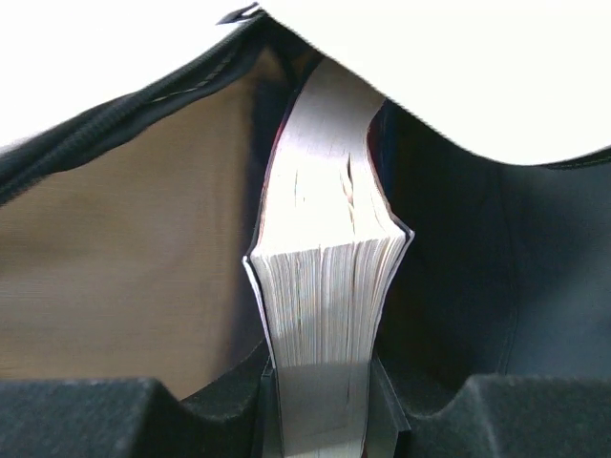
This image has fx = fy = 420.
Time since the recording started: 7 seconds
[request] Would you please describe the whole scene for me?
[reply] A thick book with its page edges facing the camera sits between two dark gripper jaws at the bottom of the picture. Around it is what looks like an open fabric container or bag, with a brownish surface on the left and dark material on the right. The areas at the top of the picture are very bright and almost white.
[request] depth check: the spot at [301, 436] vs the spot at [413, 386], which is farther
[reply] The spot at [301, 436] is farther.
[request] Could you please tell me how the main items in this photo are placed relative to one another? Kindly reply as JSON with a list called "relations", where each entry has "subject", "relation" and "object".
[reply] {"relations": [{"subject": "book", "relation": "in", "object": "open fabric bag or container"}, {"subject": "book", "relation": "between", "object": "dark gripper jaws"}]}
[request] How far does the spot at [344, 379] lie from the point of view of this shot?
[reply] 10.4 centimetres.
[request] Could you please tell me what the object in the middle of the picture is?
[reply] It is a thick book, seen from the edges of its pages.
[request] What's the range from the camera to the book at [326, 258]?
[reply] The camera is 9.2 centimetres from the book at [326, 258].
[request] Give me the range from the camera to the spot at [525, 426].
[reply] I'd estimate 3.3 centimetres.
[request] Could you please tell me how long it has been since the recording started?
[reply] 7 seconds
